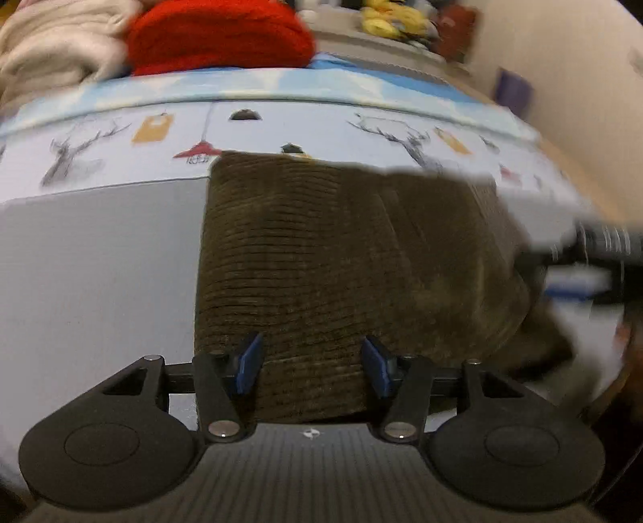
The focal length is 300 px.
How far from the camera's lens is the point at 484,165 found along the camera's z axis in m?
0.52

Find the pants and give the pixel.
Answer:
(341, 257)

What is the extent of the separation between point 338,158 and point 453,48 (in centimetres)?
135.4

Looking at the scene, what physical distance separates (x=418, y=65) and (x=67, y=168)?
153.0cm

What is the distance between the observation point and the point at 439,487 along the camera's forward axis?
1.61 inches

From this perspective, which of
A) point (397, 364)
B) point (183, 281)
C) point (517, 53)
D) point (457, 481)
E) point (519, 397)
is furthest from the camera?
point (517, 53)

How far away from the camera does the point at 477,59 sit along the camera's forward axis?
1130mm

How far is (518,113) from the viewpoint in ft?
3.58

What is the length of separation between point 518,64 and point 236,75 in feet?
4.88

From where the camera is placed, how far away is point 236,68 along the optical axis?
70.3 cm

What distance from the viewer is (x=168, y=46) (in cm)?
59.0

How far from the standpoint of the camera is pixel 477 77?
1.20 meters

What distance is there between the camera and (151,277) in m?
0.23

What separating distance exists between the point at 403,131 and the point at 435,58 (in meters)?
1.09

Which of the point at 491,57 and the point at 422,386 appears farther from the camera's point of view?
the point at 491,57

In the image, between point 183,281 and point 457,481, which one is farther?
point 183,281

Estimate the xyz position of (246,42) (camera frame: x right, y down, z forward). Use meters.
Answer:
(-0.188, -0.634, 0.646)

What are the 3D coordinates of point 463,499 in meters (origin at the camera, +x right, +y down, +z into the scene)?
(0.027, 0.041, 0.037)
